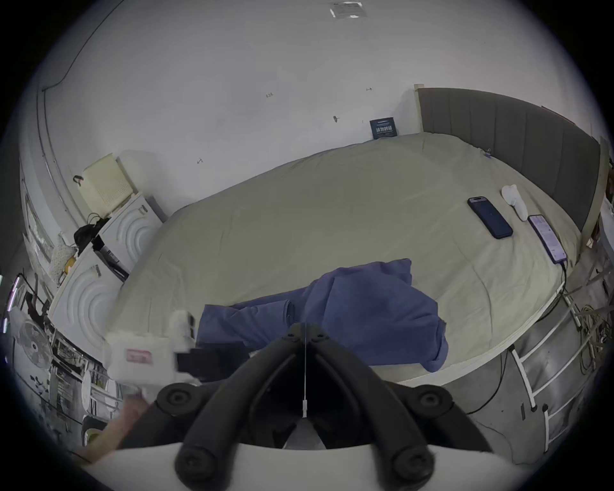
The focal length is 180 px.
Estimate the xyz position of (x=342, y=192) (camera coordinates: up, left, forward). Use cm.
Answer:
(17.2, -11.2, 56.2)

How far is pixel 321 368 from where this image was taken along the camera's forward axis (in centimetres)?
6.9

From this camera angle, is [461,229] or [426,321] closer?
[426,321]

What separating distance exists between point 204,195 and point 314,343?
1.483 meters

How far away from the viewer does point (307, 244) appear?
1.420 feet

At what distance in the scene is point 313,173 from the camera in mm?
780

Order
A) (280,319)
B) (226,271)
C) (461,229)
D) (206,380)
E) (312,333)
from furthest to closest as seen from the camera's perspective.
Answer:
(226,271) > (461,229) > (280,319) > (206,380) > (312,333)

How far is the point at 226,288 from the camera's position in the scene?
16.05 inches

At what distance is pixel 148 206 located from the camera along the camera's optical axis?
43.03 inches

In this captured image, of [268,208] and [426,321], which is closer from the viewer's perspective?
[426,321]

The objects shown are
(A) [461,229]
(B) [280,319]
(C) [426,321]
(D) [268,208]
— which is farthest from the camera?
(D) [268,208]

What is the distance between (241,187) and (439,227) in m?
1.012

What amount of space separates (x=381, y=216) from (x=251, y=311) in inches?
14.13

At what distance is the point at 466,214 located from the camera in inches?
13.05

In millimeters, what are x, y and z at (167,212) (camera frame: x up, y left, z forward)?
(302, 1260, 1305)

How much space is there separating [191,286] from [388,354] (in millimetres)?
518

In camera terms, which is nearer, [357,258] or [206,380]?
[206,380]

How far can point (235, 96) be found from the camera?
817 millimetres

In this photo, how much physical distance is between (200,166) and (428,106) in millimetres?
1572

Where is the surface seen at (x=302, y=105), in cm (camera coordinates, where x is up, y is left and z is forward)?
(86.0, 3.1, 89.9)

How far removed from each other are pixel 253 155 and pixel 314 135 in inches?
16.72

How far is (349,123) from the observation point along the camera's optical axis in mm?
976

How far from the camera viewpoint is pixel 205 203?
1.044m
